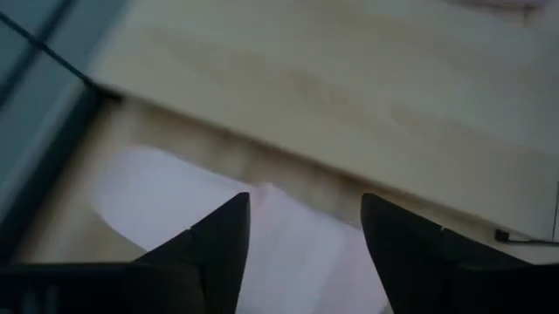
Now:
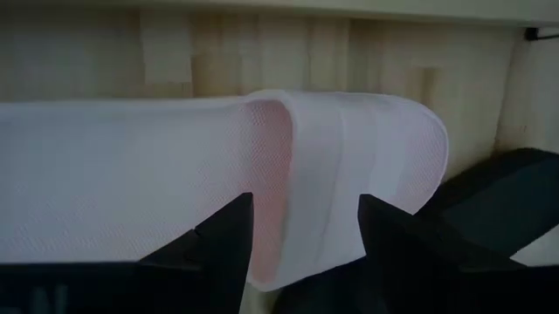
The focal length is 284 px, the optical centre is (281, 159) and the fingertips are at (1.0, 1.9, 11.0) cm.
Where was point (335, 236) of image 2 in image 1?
[280, 305]
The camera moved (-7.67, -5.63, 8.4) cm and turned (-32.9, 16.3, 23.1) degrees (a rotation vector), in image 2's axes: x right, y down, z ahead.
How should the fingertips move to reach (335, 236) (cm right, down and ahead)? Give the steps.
Match in image 1: (280, 305)
Lens distortion: small
Without the rotation = (280, 305) rotated by (32.9, -16.3, -23.1) degrees = (223, 141)
Shift in x = 223 - 335 = -112 px
Pixels from centre = 223 - 281 = -58 px
Depth = (focal length * move right - pixels from centre * move ahead) / shift = (284 * (-7.67) - (-58) * 8.4) / (-112) = (-2178.28 - (-487.2)) / (-112) = -1691.08 / (-112) = 15.1 cm
Right of the camera = (x - centre x) * depth / focal length = (335 - 281) * 15.1 / 284 = 2.9 cm
Down from the camera = (y - centre y) * depth / focal length = (236 - 159) * 15.1 / 284 = 4.1 cm
Offset = (right, down, depth) - fingertips = (2.9, 4.1, 15.1) - (1.0, 1.9, 11.0) = (1.9, 2.2, 4.1) cm
Is that point where the fingertips would close? no
